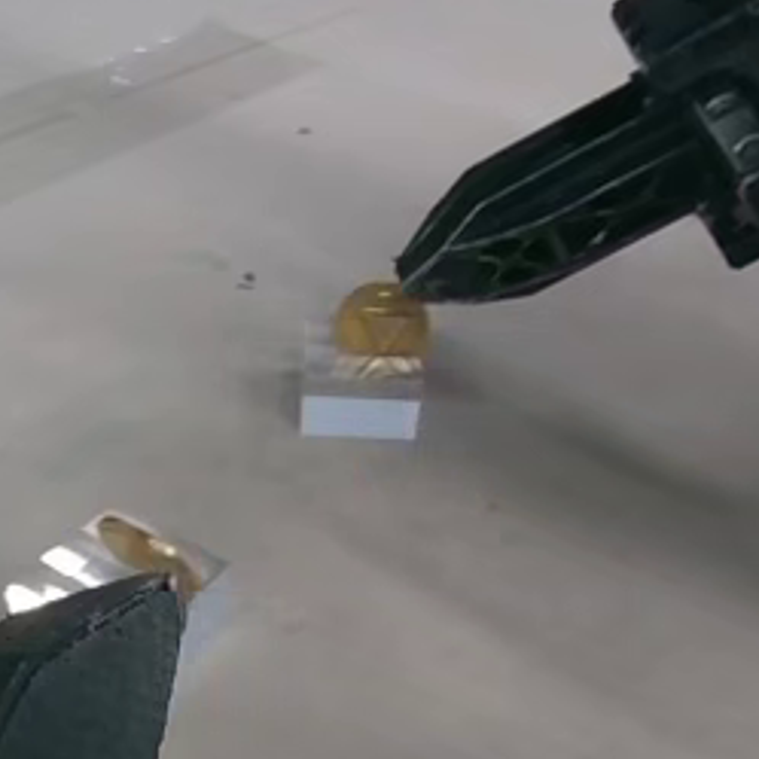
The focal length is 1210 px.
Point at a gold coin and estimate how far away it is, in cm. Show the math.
Pixel: (382, 327)
Opposite edges: (336, 319), (428, 324)
Span in the image = √((428 − 336)² + (324 − 319)²) = 92 px
Actual span ≈ 2.2 cm
Depth = focal length × actual span ÷ span in the image = 1210 × 2.2 ÷ 92 = 28.9 cm
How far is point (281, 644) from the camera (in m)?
0.235
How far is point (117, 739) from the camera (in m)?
0.087
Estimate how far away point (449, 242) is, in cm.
27.6
